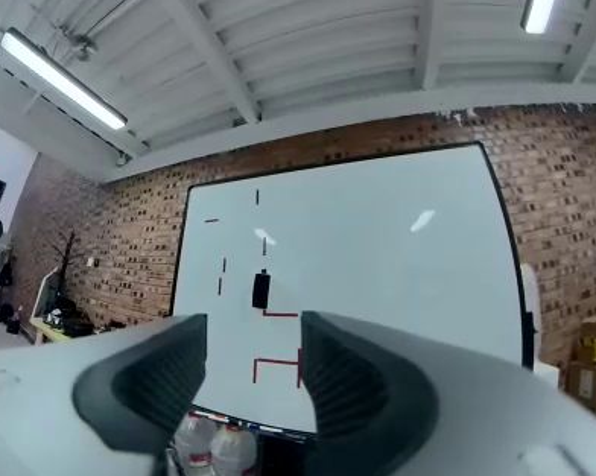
**Question:** how far away is the surface at column 146, row 238 from the camera in this shot
In feet, please. Leave out the unit.
**Answer:** 6.1

**Question:** how far away is the surface at column 236, row 87 from the camera in this shot
In feet, please. Leave out the unit.
**Answer:** 4.9

**Question:** how far away is the surface at column 166, row 301 from the camera in this shot
In feet, please. Leave out the unit.
**Answer:** 5.4

**Question:** how far away is the surface at column 82, row 295 from the camera in this shot
In feet, please. Leave out the unit.
**Answer:** 6.2

